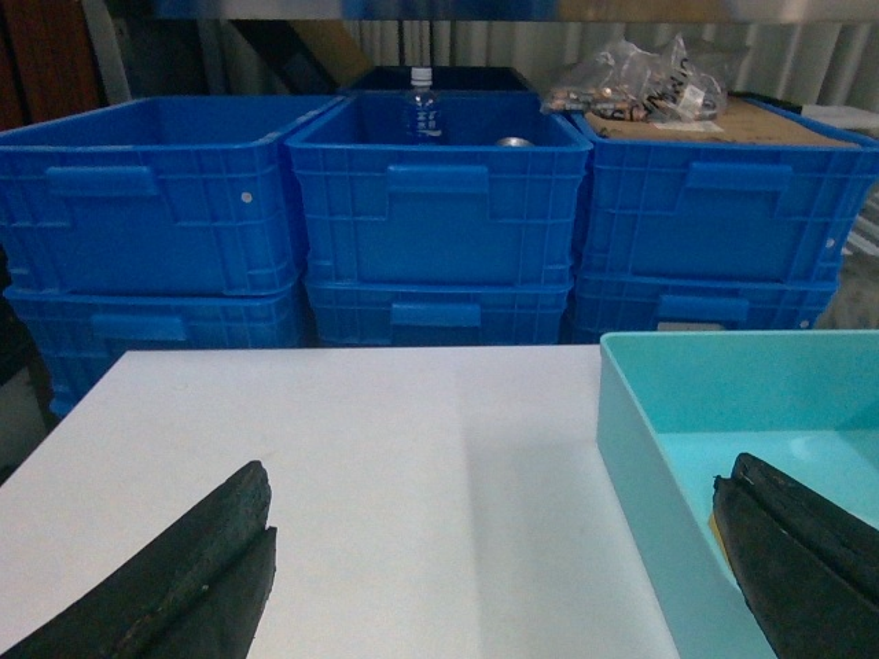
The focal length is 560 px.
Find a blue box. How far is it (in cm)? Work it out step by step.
Pixel: (469, 212)
Edges: (302, 187), (577, 190)
Span in the image = √((577 − 302)² + (190 − 187)²) = 275 px
Real span ≈ 28.5 cm
Distance = focal length × real span ÷ span in the image = 560 × 28.5 ÷ 275 = 58.0 cm
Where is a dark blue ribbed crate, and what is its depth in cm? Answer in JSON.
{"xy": [84, 332], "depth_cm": 61.6}
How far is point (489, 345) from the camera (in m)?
0.663
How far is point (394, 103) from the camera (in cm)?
87.8
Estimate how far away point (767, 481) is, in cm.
9.3
